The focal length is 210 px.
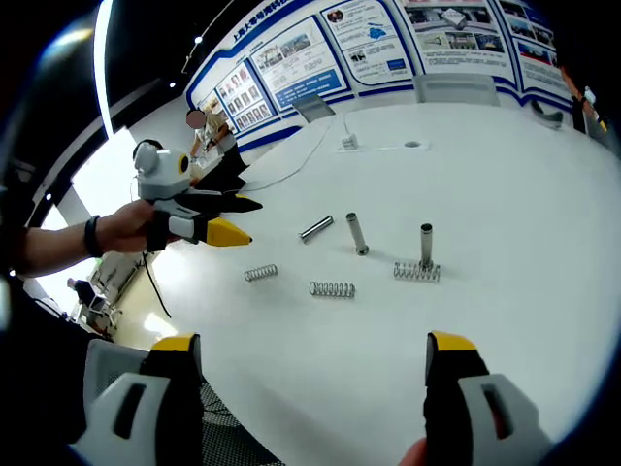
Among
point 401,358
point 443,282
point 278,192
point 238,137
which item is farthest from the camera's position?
point 238,137

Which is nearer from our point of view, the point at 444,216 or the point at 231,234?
the point at 231,234

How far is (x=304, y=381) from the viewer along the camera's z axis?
0.526ft

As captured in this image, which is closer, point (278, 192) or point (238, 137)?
point (278, 192)

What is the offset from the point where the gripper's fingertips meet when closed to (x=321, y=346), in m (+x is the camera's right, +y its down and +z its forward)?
(0.003, 0.042, 0.057)

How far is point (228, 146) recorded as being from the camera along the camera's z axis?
82.00 inches

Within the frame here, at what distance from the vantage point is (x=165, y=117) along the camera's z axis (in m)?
2.96

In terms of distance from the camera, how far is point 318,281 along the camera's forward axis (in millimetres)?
244

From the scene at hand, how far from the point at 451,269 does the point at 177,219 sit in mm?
293

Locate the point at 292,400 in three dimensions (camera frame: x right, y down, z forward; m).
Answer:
(-0.021, 0.150, 0.148)

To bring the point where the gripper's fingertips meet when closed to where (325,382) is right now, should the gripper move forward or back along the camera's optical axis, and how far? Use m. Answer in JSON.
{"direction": "forward", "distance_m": 0.027}

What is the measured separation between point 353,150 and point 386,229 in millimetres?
328

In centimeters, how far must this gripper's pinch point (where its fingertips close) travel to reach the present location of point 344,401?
7.9

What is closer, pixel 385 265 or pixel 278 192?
pixel 385 265

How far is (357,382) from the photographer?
0.14m

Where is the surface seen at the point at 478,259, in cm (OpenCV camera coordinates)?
(18.0, 2.1, 17.0)

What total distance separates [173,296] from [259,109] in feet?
10.36

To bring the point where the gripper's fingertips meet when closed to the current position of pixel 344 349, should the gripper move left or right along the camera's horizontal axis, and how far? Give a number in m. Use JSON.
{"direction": "right", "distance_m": 0.024}

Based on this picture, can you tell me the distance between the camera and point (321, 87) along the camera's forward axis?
1918 millimetres

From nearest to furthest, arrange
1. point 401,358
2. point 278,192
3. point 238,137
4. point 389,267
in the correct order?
point 401,358, point 389,267, point 278,192, point 238,137

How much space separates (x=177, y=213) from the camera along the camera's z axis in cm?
18.2

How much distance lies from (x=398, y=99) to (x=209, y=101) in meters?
3.45

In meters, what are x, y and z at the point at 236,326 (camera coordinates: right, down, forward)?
(-0.103, 0.113, 0.239)

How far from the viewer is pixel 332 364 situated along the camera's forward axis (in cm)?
16.4

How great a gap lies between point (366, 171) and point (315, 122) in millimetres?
835

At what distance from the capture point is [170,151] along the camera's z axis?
0.612 ft

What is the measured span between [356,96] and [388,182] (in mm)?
2125
